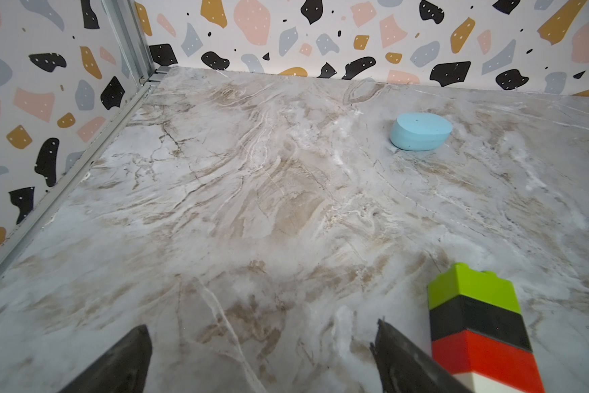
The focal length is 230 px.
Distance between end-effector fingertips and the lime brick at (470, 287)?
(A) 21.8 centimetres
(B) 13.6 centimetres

(B)

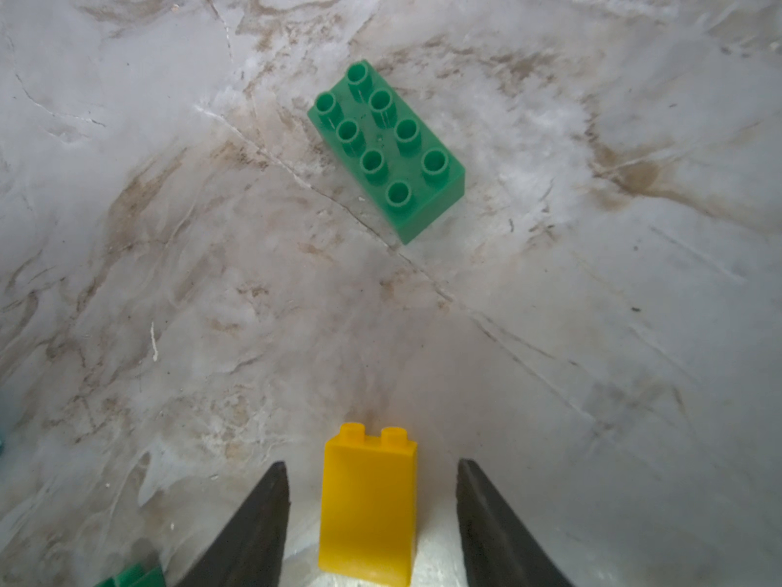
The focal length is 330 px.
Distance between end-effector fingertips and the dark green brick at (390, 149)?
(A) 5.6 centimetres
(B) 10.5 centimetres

(B)

